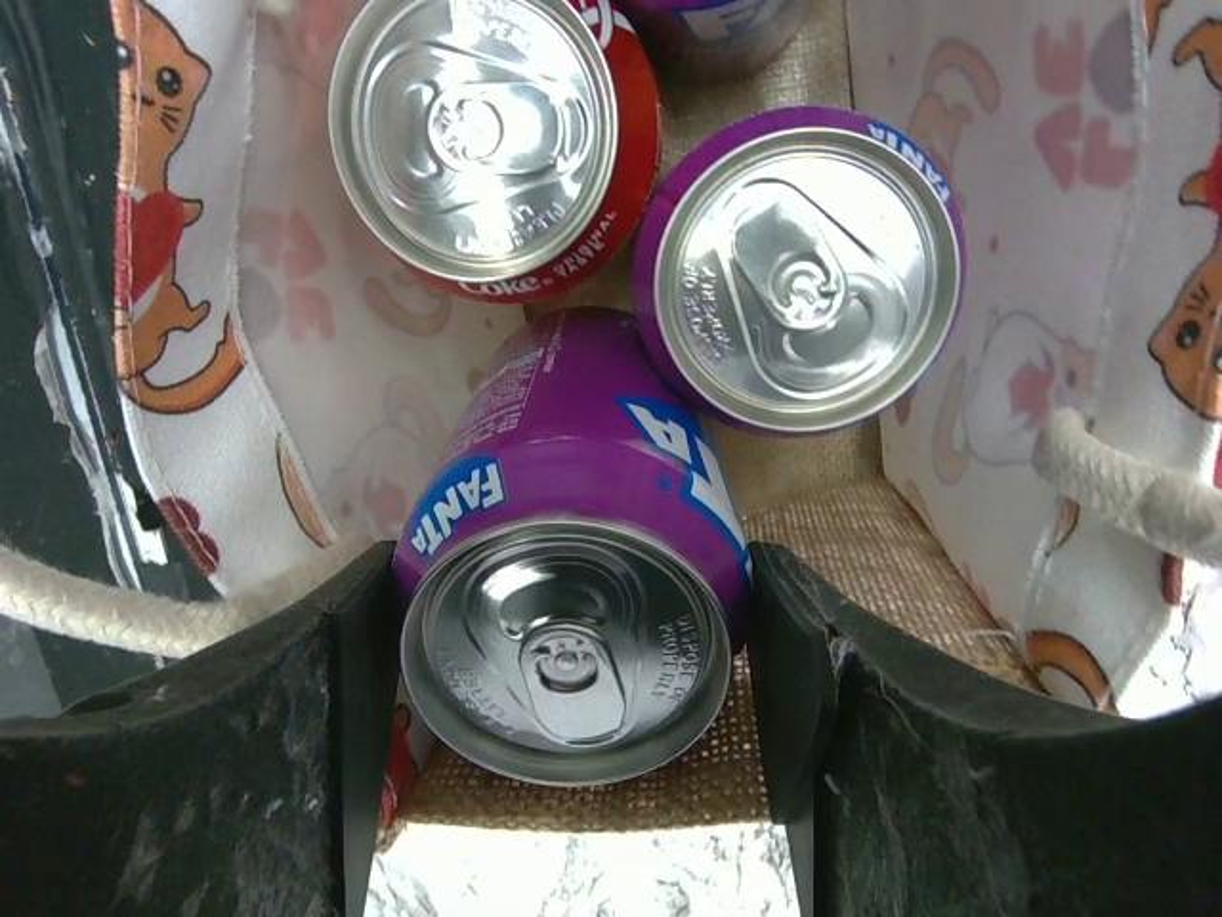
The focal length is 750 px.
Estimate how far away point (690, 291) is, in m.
0.14
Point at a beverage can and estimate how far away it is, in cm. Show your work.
Location: (799, 258)
Opposite edges: (634, 270), (963, 270)
Apparent size = 963 - 634 = 329 px
True size ≈ 5.9 cm
Distance = focal length · true size / apparent size = 750 · 5.9 / 329 = 13.4 cm
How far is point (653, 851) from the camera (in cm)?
32.8
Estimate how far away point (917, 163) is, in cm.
12.9
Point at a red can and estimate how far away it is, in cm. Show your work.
Location: (499, 123)
Opposite edges: (333, 151), (659, 151)
Apparent size = 659 - 333 = 326 px
True size ≈ 6.0 cm
Distance = focal length · true size / apparent size = 750 · 6.0 / 326 = 13.8 cm
